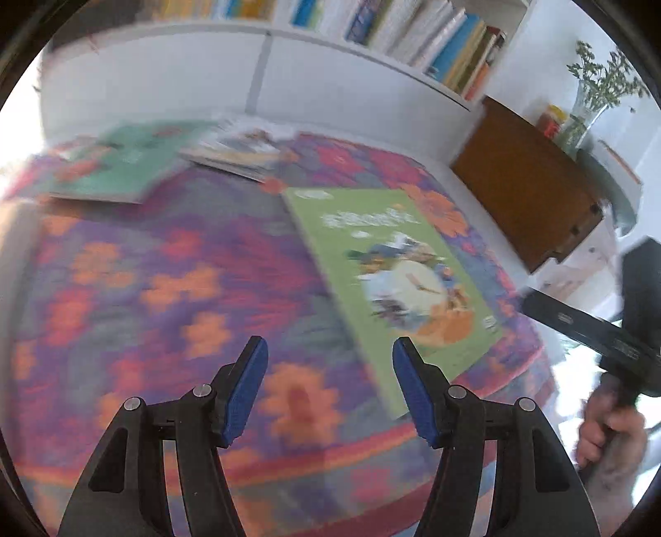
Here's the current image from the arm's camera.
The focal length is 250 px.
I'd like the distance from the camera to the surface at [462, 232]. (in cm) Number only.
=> 33.1
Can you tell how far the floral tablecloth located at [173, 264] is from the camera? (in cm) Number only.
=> 16.2
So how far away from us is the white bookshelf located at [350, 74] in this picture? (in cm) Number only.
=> 36.4
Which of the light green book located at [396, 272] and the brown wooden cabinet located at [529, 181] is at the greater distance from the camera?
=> brown wooden cabinet
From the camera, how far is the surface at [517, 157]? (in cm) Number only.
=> 39.4
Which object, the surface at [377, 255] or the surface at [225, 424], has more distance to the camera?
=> surface at [377, 255]
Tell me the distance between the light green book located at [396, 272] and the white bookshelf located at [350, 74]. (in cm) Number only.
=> 39.6
